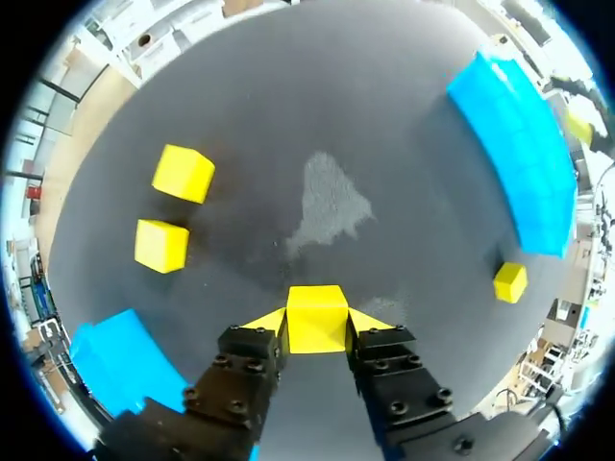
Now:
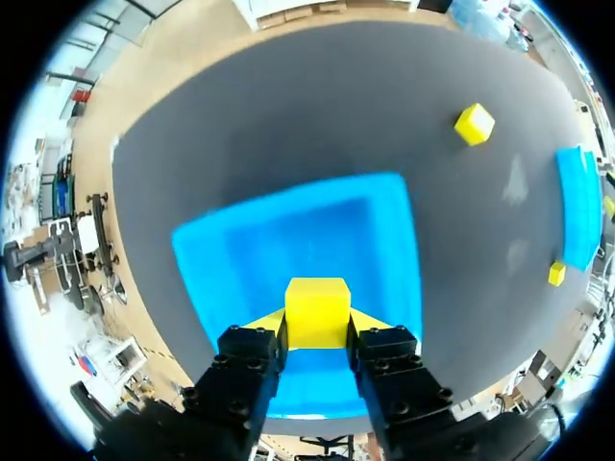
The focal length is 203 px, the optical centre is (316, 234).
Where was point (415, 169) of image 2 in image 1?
[149, 278]
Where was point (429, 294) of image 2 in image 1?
hidden
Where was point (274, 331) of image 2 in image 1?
on the gripper
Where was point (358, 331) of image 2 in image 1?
on the gripper
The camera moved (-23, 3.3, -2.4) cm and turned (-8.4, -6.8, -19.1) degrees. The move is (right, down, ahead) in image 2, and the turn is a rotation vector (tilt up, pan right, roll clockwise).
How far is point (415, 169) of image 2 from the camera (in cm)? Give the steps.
In image 1: (149, 278)
Lens distortion: too large to triangulate
Depth ≈ 17.3 cm
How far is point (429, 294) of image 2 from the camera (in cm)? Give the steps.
In image 1: hidden, so can't triangulate
Depth ≈ 19.2 cm
